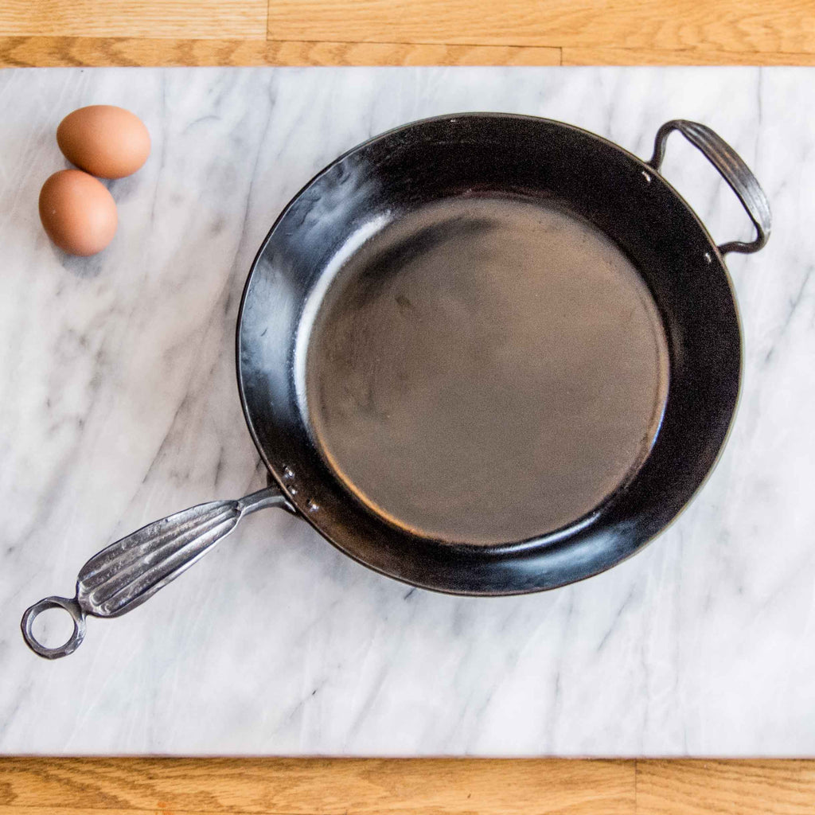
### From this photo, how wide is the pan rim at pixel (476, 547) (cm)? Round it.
29

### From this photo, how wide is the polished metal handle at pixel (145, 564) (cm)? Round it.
3

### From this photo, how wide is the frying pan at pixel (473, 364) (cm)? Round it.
29

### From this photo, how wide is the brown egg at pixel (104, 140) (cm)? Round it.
4

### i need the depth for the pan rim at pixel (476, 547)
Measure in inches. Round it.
28

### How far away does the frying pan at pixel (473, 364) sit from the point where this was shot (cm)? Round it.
73

